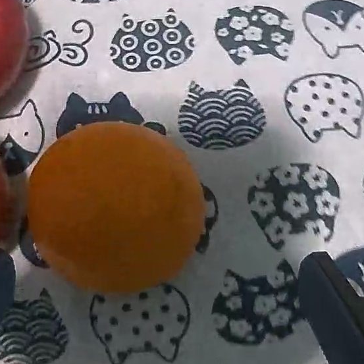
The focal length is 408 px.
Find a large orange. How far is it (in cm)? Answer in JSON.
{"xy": [116, 207], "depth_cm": 12.5}
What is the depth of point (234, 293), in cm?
15.9
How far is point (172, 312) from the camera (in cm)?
15.7
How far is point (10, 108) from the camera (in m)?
0.189
